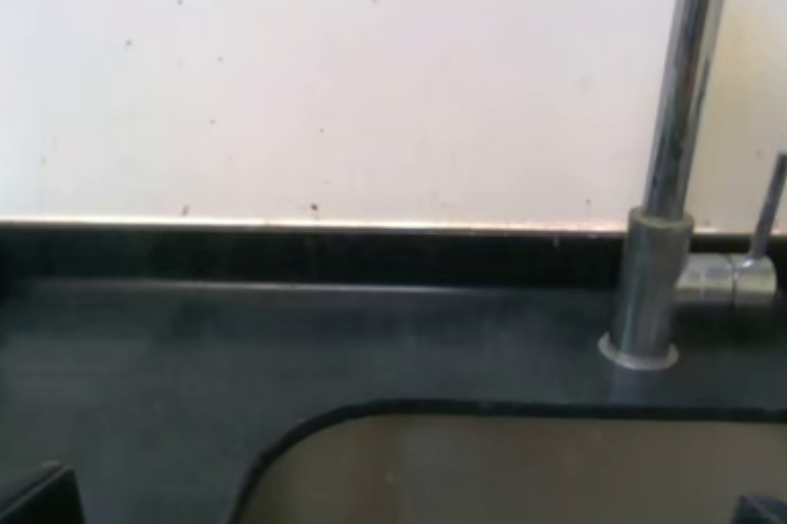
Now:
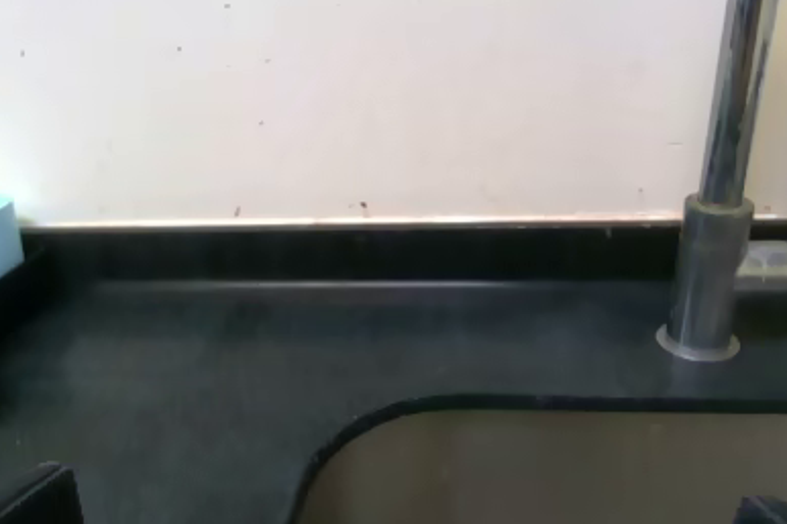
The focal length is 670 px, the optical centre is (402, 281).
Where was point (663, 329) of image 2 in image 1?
[606, 337]
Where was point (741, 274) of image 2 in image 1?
[680, 285]
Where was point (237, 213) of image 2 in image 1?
[185, 212]
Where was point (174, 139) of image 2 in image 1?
[121, 135]
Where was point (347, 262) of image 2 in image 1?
[297, 264]
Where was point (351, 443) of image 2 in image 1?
[295, 447]
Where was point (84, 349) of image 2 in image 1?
[20, 348]
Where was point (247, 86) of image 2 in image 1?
[199, 84]
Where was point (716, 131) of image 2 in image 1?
[659, 146]
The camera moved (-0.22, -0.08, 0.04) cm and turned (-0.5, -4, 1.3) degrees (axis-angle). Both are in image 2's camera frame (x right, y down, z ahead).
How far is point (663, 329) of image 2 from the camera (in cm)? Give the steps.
In image 1: (606, 337)
Lens distortion: small
Corrected for the turn = (606, 337) rotated by (0.5, 4, -1.3) degrees = (659, 327)
Shift in x = 659 - 663 = -4 px, too small to triangulate
Depth by eye ≈ 42.7 cm
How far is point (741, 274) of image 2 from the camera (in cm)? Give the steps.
In image 1: (680, 285)
Lens distortion: small
Corrected for the turn = (680, 285) rotated by (0.5, 4, -1.3) degrees = (737, 272)
Shift in x = 737 - 741 = -4 px, too small to triangulate
Depth by eye ≈ 38.3 cm
